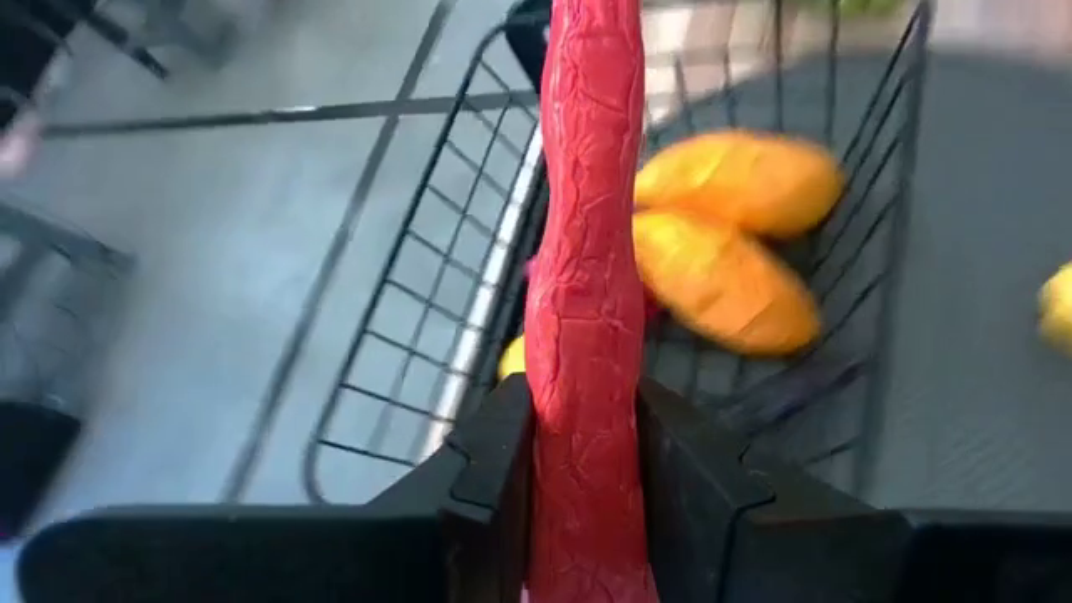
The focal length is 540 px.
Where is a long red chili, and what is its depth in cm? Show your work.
Location: (585, 200)
Edges: (526, 302), (643, 301)
Size in the image = sqrt((643 - 526)^2 + (302 - 301)^2) = 117 px
Physical size: about 2.0 cm
Depth = focal length * physical size / size in the image = 540 * 2.0 / 117 = 9.2 cm
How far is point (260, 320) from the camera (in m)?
1.876
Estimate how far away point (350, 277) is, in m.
1.760
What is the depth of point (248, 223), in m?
2.141
